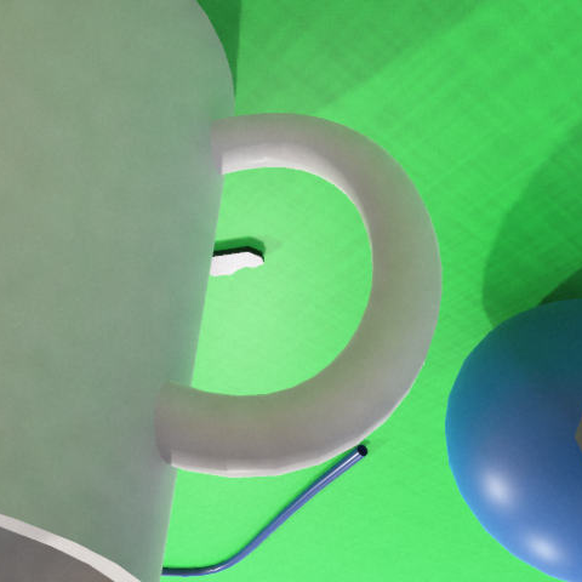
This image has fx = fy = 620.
From the wrist camera view, how far is the mug from the fingertips? No need to be exact. Answer in a sentence. The mug sits 5 cm from the gripper's fingertips.
left/right distance from the fingertips to the ball
No need to be exact. Answer in a sentence. I need to move sideways to line up with the ball, and the move is 6 cm to the right.
whats the distance gripper tips -> the spot at pixel [313, 365]
No need to be exact. Answer in a sentence. The gap between the jaw tips and the spot at pixel [313, 365] is about 11 cm.
If the hand keeps moving straight where it points, how far until the fingertips are level with the spot at pixel [400, 182]? No need to be exact. Answer in a sentence. The gripper's remaining advance to be level with the spot at pixel [400, 182] is 1 cm.
Relative to the hand, does the spot at pixel [133, 28] fall on the left or right? Answer in a sentence. Horizontally, the spot at pixel [133, 28] is offset from the gripper to the left.
State the lateral offset of the spot at pixel [400, 182] with respect to the gripper tips. No need to be exact. Answer in a sentence. The side offset from the fingertips to the spot at pixel [400, 182] works out to 2 cm to the right.
